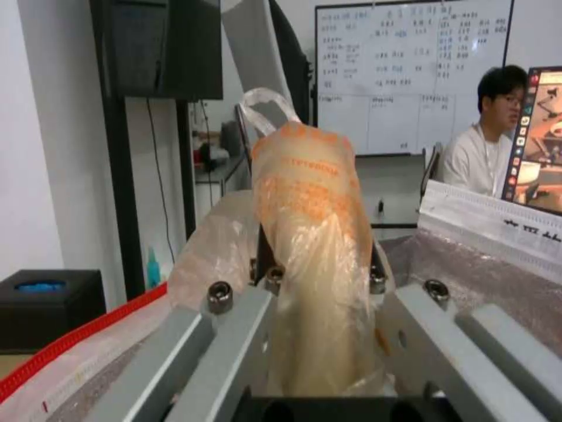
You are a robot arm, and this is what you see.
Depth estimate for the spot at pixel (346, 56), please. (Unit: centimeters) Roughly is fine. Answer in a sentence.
The distance between the lens and the spot at pixel (346, 56) is 246 cm.

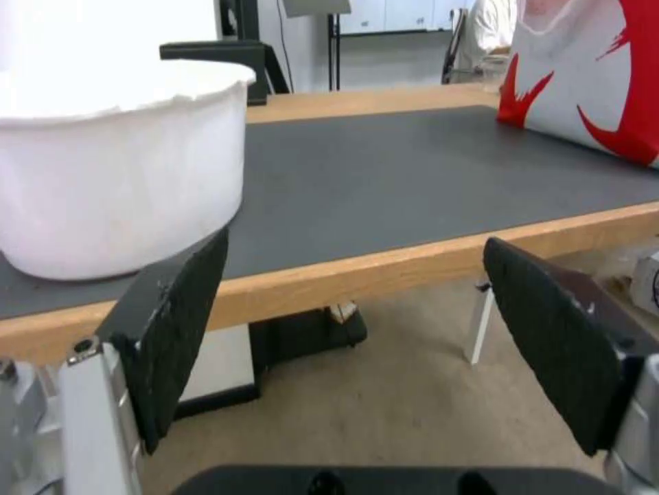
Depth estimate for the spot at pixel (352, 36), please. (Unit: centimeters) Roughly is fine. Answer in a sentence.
The distance between the lens and the spot at pixel (352, 36) is 274 cm.

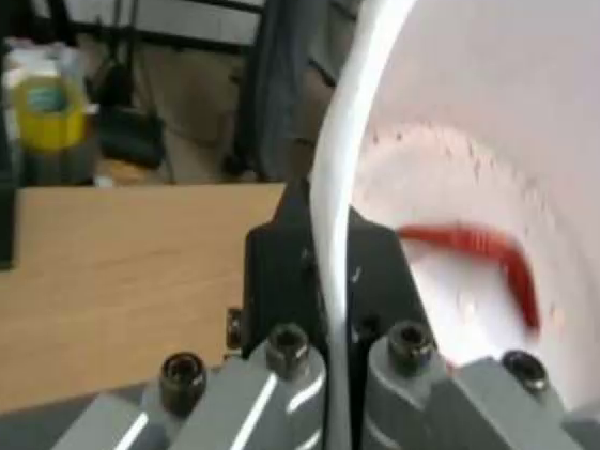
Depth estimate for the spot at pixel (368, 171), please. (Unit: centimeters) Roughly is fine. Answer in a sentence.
The distance between the lens and the spot at pixel (368, 171) is 20 cm.

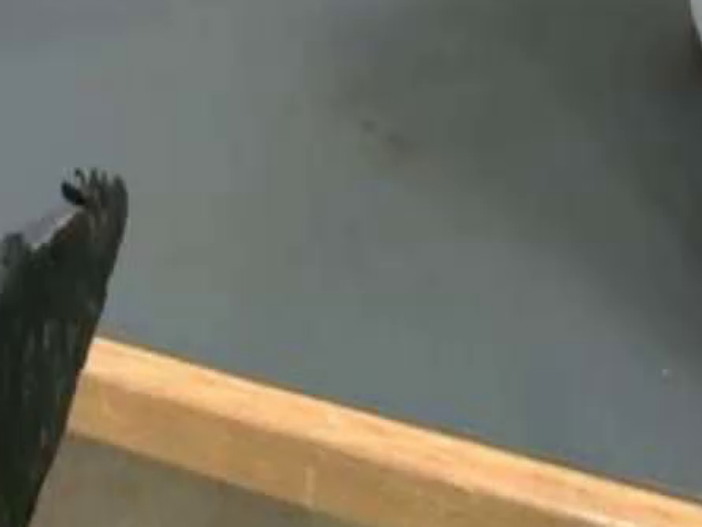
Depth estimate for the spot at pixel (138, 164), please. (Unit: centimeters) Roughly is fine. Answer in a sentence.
The distance between the lens and the spot at pixel (138, 164) is 32 cm.

